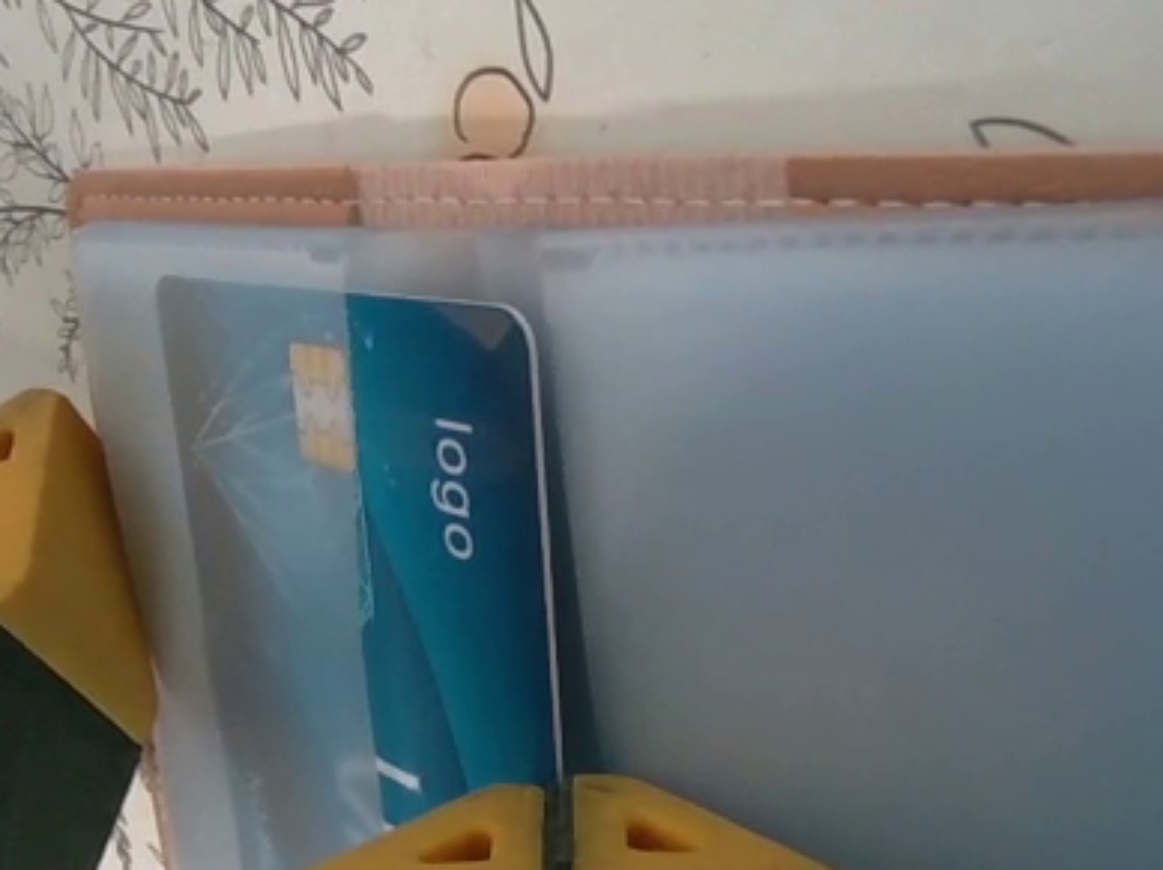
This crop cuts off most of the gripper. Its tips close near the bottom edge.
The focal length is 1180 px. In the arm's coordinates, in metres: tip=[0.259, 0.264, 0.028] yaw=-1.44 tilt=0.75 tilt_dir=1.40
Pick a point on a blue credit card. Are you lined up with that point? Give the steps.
Blue credit card: pixel (360, 432)
Going straight down, the gripper lands at: (621, 804)
Error right in the image: about -0.026 m
Error up in the image: about 0.029 m
Image right, in the arm's axes = (cos(yaw), sin(yaw)) = (cos(-1.44), sin(-1.44)) = (0.130, -0.991)
Image up, in the arm's axes = (-sin(yaw), cos(yaw)) = (0.991, 0.130)
Move = error right * image right + error up * image up = -0.026 * (0.130, -0.991) + 0.029 * (0.991, 0.130) = (0.025, 0.030) m
Goal = tip + move = (0.259, 0.264) + (0.025, 0.030) = (0.284, 0.294) m
Distance to move = sqrt(0.025^2 + 0.030^2) = 0.039 m
Lined up (within 0.02 m)? 0.039 >= 0.02, so no
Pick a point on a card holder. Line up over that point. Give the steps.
Card holder: pixel (1038, 560)
Going straight down, the gripper lands at: (621, 804)
Error right in the image: about 0.032 m
Error up in the image: about 0.029 m
Image right, in the arm's axes = (cos(yaw), sin(yaw)) = (cos(-1.44), sin(-1.44)) = (0.130, -0.991)
Image up, in the arm's axes = (-sin(yaw), cos(yaw)) = (0.991, 0.130)
Move = error right * image right + error up * image up = 0.032 * (0.130, -0.991) + 0.029 * (0.991, 0.130) = (0.033, -0.028) m
Goal = tip + move = (0.259, 0.264) + (0.033, -0.028) = (0.292, 0.236) m
Distance to move = sqrt(0.033^2 + (-0.028)^2) = 0.043 m
Lined up before moving (within 0.02 m)? 0.043 >= 0.02, so no
